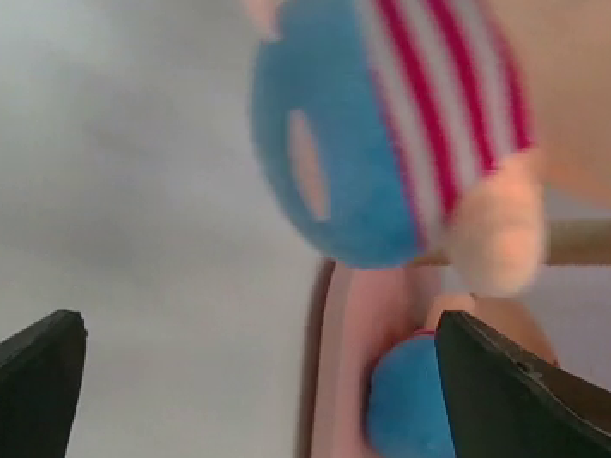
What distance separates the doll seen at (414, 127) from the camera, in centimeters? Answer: The doll seen at (414, 127) sits about 17.5 cm away.
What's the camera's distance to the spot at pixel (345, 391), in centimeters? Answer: 41.2 cm.
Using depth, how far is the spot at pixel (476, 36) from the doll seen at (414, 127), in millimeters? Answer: Just about 29 mm.
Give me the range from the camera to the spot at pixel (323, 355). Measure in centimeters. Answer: Roughly 41.2 cm.
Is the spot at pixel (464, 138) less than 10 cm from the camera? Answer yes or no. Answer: No.
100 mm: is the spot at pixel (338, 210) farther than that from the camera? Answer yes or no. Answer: Yes.
